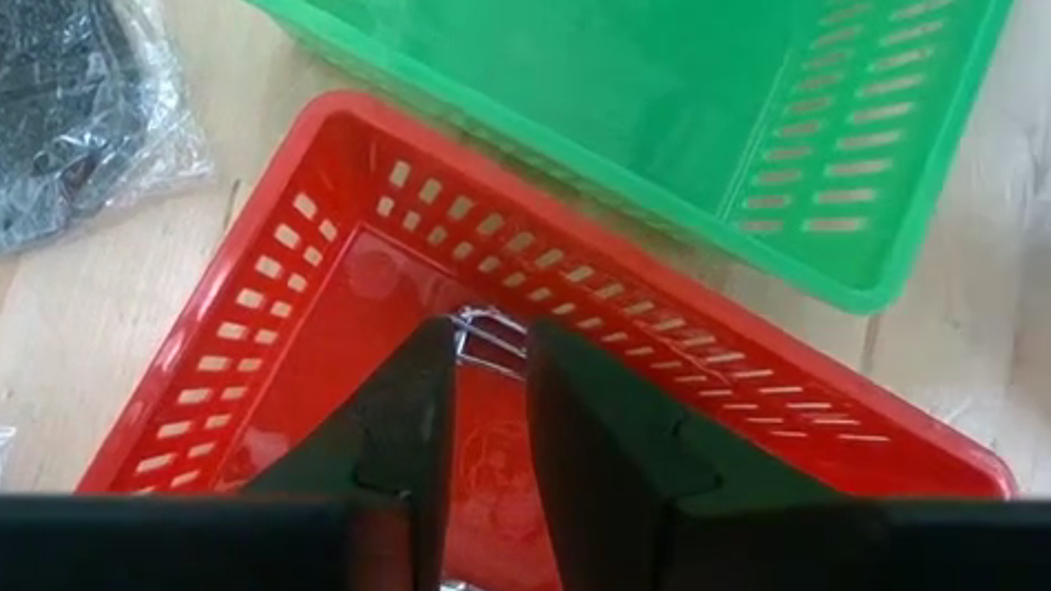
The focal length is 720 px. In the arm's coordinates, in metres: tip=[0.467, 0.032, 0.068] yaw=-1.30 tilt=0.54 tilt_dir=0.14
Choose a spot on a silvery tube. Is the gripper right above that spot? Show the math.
Silvery tube: pixel (487, 337)
Where the gripper would land: (452, 352)
Offset right in the image ~ 0.008 m
Offset up in the image ~ 0.004 m
Image right, in the arm's axes = (cos(yaw), sin(yaw)) = (cos(-1.30), sin(-1.30)) = (0.267, -0.964)
Image up, in the arm's axes = (-sin(yaw), cos(yaw)) = (0.964, 0.267)
Move = offset right * image right + offset up * image up = 0.008 * (0.267, -0.964) + 0.004 * (0.964, 0.267) = (0.006, -0.007) m
Target = tip + move = (0.467, 0.032) + (0.006, -0.007) = (0.473, 0.025) m
Length of the move = sqrt(0.006**2 + (-0.007)**2) = 0.009 m
Lined up (within 0.02 m)? 0.009 < 0.02, so yes
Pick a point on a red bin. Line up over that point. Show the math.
Red bin: pixel (319, 273)
Where the gripper would land: (452, 352)
Offset right in the image ~ -0.034 m
Offset up in the image ~ 0.019 m
Image right, in the arm's axes = (cos(yaw), sin(yaw)) = (cos(-1.30), sin(-1.30)) = (0.267, -0.964)
Image up, in the arm's axes = (-sin(yaw), cos(yaw)) = (0.964, 0.267)
Move = offset right * image right + offset up * image up = -0.034 * (0.267, -0.964) + 0.019 * (0.964, 0.267) = (0.009, 0.038) m
Target = tip + move = (0.467, 0.032) + (0.009, 0.038) = (0.476, 0.070) m
Length of the move = sqrt(0.009**2 + 0.038**2) = 0.039 m
Lined up before moving (within 0.02 m)? 0.039 >= 0.02, so no
